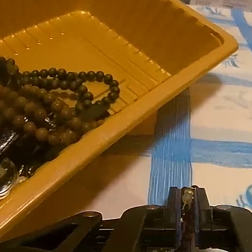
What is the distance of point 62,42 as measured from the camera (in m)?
0.27

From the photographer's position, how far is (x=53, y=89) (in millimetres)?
223

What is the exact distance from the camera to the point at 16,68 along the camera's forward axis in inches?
7.50

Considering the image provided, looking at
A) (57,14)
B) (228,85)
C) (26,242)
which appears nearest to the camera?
(26,242)

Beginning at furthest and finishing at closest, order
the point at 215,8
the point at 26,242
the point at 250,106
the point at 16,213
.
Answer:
the point at 215,8 > the point at 250,106 > the point at 16,213 > the point at 26,242

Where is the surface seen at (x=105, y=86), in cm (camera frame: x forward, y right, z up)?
(24.8, -1.8, 3.5)

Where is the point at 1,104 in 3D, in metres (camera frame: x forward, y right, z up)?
(0.153, -0.073, 0.012)

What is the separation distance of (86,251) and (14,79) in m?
0.14

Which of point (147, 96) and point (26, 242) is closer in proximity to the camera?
point (26, 242)

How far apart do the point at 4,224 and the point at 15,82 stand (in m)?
0.10

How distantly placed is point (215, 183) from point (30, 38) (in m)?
0.22

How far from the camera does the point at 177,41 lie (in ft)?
0.87

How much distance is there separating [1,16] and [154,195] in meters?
0.22

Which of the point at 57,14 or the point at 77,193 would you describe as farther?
the point at 57,14

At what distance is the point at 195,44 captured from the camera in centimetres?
25.5

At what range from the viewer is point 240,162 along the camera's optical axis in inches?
7.48

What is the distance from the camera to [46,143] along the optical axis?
6.28 inches

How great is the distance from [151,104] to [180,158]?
0.05m

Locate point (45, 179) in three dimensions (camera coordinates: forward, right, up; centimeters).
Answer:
(12.0, -3.6, -2.3)

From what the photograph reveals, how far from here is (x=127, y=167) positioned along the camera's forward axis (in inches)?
7.41

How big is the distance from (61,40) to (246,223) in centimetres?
25.2

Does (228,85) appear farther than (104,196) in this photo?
Yes

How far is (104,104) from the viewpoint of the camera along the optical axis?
8.99 inches
